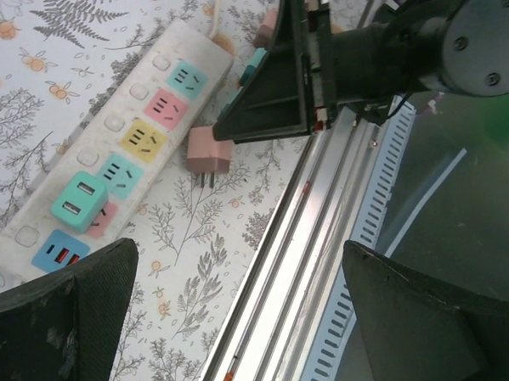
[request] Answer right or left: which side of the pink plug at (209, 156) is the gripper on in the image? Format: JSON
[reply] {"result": "right"}
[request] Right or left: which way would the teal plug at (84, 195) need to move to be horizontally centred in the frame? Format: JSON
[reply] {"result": "right"}
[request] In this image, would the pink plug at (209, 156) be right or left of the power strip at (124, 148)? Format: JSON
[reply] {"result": "right"}
